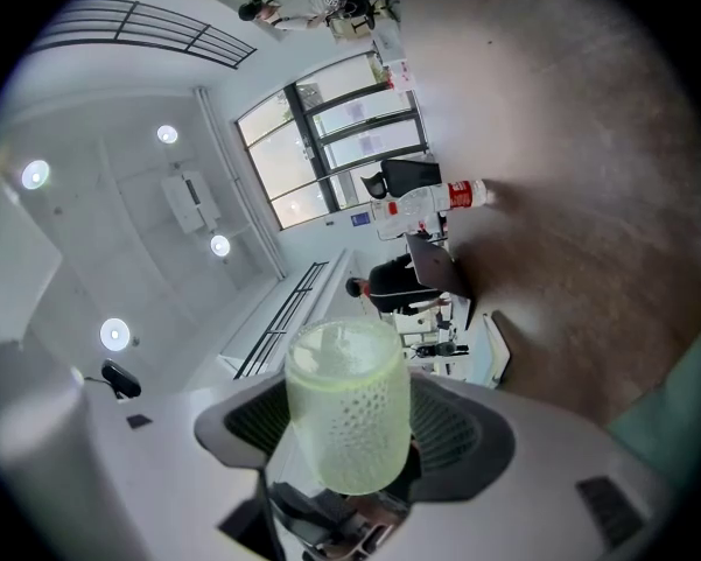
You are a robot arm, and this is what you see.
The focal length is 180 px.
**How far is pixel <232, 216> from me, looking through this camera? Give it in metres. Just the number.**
4.26

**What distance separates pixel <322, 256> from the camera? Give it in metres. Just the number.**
4.90

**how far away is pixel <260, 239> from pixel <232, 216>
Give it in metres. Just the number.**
1.07

